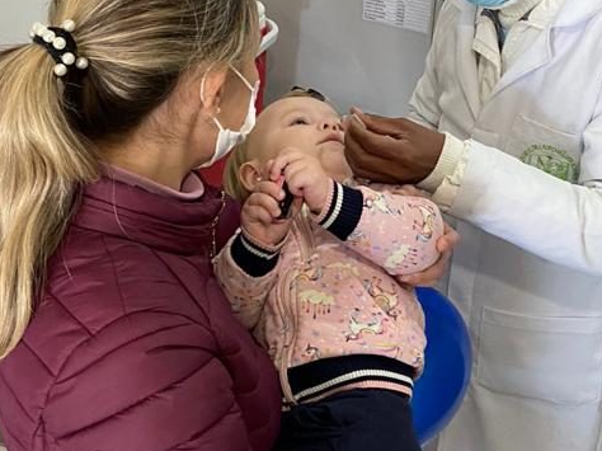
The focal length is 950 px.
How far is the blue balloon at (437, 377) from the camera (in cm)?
148.4
